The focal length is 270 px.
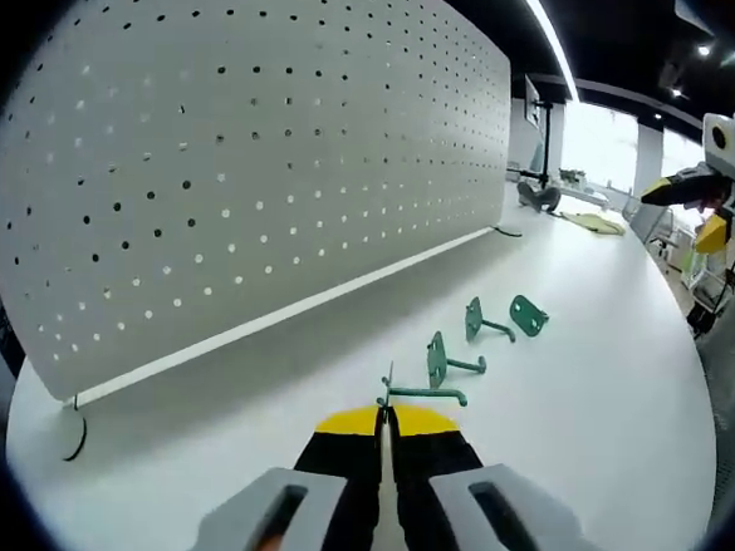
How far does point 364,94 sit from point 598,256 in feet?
1.668

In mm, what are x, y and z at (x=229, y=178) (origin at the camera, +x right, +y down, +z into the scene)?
(-94, -65, 154)

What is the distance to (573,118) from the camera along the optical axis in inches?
130.63

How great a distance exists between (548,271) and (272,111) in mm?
376

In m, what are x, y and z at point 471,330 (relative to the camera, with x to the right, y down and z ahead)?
(0.081, 0.043, 0.193)

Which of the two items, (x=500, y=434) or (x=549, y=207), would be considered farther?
(x=549, y=207)

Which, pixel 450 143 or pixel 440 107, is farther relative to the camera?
pixel 450 143

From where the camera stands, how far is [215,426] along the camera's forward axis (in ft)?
0.399

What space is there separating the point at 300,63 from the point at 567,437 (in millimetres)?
314

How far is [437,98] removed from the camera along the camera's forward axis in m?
0.255

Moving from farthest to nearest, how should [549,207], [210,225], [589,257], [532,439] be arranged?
1. [549,207]
2. [589,257]
3. [210,225]
4. [532,439]

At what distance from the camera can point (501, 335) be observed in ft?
0.654

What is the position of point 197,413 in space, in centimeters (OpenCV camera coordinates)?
(-11.0, 8.7, 12.7)

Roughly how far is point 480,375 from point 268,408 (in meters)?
0.141

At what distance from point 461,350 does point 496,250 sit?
0.253m

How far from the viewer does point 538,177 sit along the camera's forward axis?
1653 mm

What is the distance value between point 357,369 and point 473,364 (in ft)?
0.260

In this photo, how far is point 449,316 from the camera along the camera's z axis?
226 millimetres

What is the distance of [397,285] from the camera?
0.279m

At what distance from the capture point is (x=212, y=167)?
0.143 meters

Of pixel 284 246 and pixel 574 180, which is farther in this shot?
pixel 574 180

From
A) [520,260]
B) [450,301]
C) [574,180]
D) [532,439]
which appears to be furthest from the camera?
[574,180]

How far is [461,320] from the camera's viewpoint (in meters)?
0.221
